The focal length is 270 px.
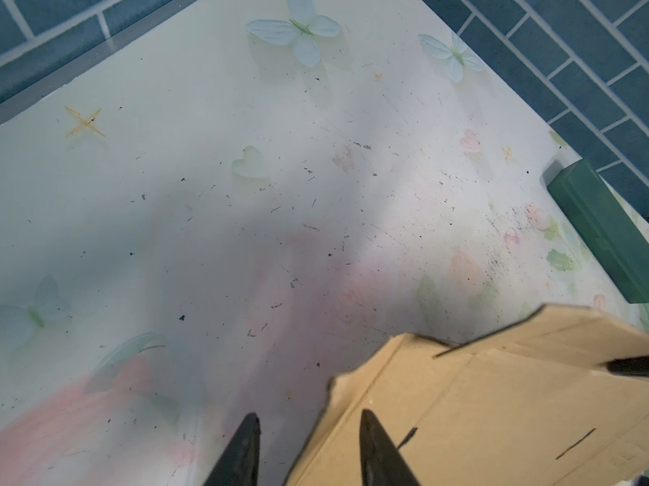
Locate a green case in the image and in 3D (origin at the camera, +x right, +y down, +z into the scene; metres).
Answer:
[607,231], at (0.386, -0.013, 0.402)

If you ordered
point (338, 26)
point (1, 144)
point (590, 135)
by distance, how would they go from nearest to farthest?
point (1, 144) < point (338, 26) < point (590, 135)

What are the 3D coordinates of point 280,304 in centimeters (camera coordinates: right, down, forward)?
(-3.9, 5.2, 23.9)

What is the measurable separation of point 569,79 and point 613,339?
53.4 cm

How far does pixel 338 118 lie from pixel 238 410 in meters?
0.29

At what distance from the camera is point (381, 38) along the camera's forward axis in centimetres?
39.2

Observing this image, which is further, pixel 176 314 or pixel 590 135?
pixel 590 135

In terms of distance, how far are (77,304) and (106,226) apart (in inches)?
2.34

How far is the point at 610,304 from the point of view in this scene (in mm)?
398

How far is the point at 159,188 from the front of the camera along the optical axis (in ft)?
0.76

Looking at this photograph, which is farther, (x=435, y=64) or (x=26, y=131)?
(x=435, y=64)

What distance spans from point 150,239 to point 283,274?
0.374 feet

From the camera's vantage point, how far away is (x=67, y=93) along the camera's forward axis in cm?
22.9

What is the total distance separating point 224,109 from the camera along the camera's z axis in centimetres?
27.8

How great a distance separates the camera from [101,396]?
176 millimetres

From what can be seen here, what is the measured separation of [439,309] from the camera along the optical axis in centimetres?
29.6

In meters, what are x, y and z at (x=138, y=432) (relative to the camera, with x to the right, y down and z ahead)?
(-0.132, 0.126, 0.177)

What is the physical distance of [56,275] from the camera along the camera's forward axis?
18.9 centimetres
